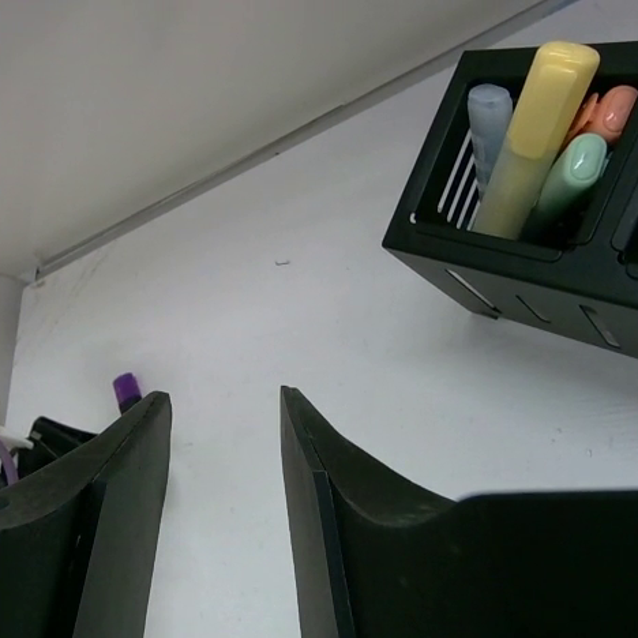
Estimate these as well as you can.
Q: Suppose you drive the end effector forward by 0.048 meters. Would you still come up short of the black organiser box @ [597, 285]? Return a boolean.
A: true
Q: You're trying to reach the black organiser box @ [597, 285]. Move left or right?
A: right
